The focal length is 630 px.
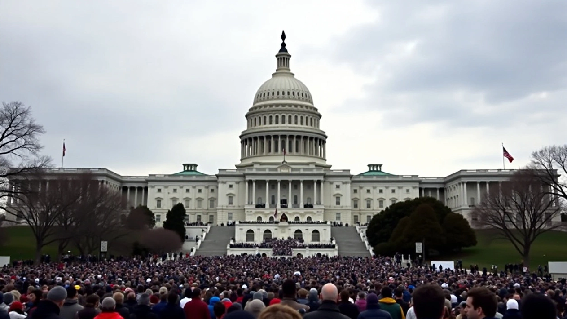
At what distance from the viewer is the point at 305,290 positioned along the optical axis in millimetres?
15841

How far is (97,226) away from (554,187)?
53.6m

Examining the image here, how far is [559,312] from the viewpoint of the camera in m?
16.2

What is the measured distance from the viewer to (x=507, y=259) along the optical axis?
3032 inches

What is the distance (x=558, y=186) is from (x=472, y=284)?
52.5 m

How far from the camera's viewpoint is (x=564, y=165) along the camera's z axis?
74.0 metres

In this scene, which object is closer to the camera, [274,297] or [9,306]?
[9,306]

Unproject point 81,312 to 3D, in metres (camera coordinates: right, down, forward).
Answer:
(-3.64, 2.77, 11.47)

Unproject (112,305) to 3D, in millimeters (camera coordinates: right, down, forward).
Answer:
(-2961, 2529, 10988)

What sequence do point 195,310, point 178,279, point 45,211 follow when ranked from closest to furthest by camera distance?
1. point 195,310
2. point 178,279
3. point 45,211

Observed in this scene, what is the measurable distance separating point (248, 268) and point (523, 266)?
109 feet

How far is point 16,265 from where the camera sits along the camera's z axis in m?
56.7

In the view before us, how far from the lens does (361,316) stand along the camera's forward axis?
420 inches

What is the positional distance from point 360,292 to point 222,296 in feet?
13.9

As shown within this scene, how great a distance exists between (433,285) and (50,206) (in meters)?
68.0

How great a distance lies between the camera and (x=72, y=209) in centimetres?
7685

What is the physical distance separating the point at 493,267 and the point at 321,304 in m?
59.5

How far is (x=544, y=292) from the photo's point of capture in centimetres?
2237

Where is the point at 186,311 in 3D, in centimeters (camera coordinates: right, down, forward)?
(-207, 325, 1358)

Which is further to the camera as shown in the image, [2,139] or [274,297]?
[2,139]

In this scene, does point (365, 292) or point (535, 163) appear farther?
point (535, 163)

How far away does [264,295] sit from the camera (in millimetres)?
16983

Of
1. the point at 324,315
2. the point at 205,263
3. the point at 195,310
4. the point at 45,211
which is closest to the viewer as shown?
the point at 324,315
